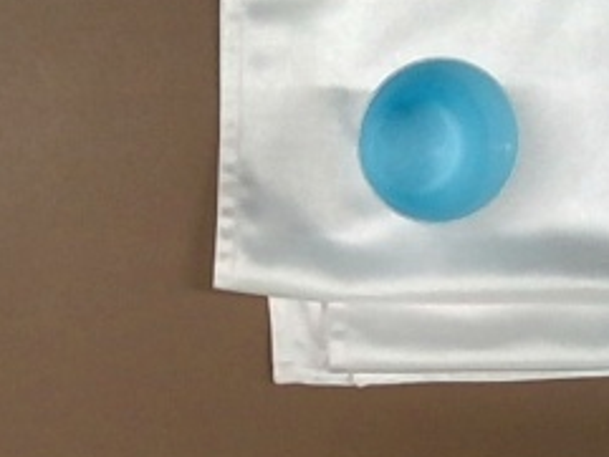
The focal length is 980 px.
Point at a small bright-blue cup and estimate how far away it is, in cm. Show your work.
Location: (440, 119)
Opposite edges: (438, 59), (438, 220)
Apparent span = 220 - 59 = 161 px
Actual span: about 8.2 cm
Depth = focal length * actual span / apparent span = 980 * 8.2 / 161 = 49.9 cm
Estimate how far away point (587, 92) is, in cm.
53.0
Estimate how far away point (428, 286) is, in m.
0.540
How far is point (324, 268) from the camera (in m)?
0.538
